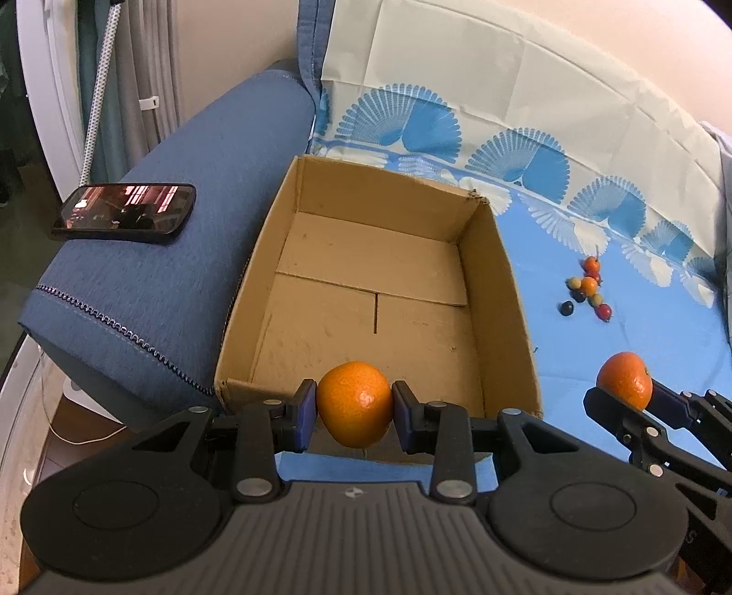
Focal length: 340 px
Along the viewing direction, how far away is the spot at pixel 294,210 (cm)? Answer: About 49 cm from the camera.
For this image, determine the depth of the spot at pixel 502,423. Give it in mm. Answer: 90 mm or so.
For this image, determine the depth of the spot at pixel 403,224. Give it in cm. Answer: Its depth is about 51 cm.
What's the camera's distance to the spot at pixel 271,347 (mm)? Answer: Around 363 mm.
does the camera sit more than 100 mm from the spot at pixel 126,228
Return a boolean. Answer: true
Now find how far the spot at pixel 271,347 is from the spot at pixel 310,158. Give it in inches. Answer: About 10 in, straight-line.
